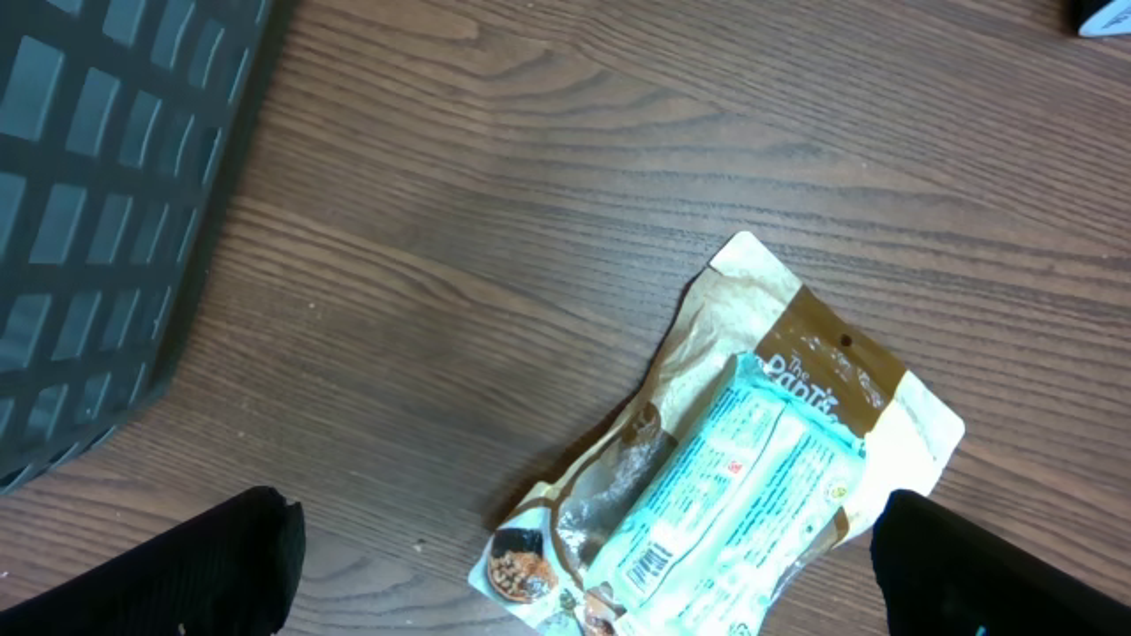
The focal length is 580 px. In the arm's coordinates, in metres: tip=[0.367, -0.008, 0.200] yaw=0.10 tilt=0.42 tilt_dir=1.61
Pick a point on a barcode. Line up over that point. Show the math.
Barcode: pixel (649, 566)
Spot straight below the gripper: (554, 369)
Gap right in the image ~ 0.042 m
Gap up in the image ~ -0.082 m
Image right, in the arm's axes = (cos(yaw), sin(yaw)) = (cos(0.10), sin(0.10)) = (0.995, 0.100)
Image up, in the arm's axes = (-sin(yaw), cos(yaw)) = (-0.100, 0.995)
Move = gap right * image right + gap up * image up = 0.042 * (0.995, 0.100) + (-0.082) * (-0.100, 0.995) = (0.050, -0.077) m
Goal = tip + move = (0.367, -0.008) + (0.050, -0.077) = (0.417, -0.085) m
Length of the move = sqrt(0.050**2 + (-0.077)**2) = 0.092 m
Lined up before the move (within 0.02 m)? 0.092 >= 0.02, so no
